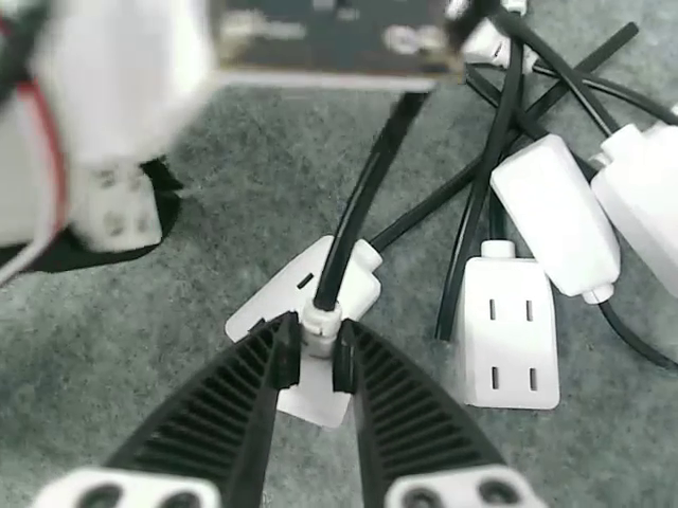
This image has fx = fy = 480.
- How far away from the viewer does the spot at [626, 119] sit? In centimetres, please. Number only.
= 18.3
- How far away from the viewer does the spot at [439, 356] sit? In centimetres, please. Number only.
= 17.4
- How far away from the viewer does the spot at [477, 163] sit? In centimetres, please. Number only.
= 17.8
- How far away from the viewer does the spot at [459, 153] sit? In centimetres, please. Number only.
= 18.3
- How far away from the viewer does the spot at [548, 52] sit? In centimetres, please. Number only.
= 16.7
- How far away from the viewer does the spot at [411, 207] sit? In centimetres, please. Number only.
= 18.1
